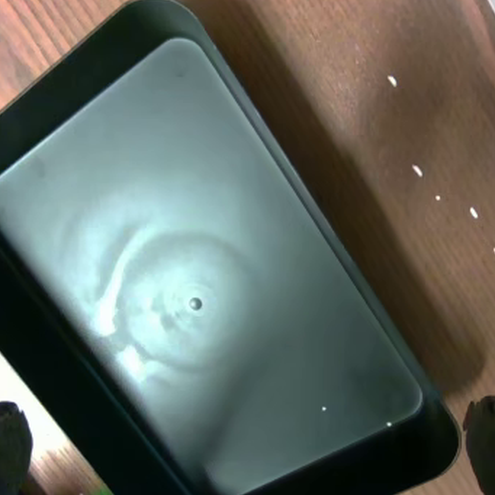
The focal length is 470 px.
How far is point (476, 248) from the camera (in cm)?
24.8
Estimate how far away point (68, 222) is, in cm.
27.3
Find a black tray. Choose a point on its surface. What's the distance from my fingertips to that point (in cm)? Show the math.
Where the fingertips would meet: at (238, 424), depth ~ 9.5 cm
Black tray: at (125, 237), depth ~ 27.0 cm
Forward = object depth - fingertip depth = 27.0 - 9.5 = 17.5 cm
Right of the fingertips ~ -6.6 cm
Down from the fingertips ~ -4.6 cm
Distance = sqrt(forward**2 + right**2 + down**2) = sqrt(17.5**2 + (-6.6)**2 + (-4.6)**2) = 19.3 cm
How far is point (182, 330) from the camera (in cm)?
28.0
